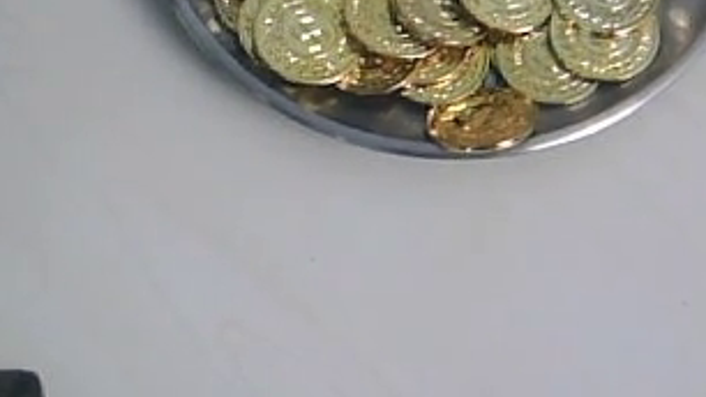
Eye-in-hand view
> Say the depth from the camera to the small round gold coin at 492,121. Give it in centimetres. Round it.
36
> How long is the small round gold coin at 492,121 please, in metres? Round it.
0.03
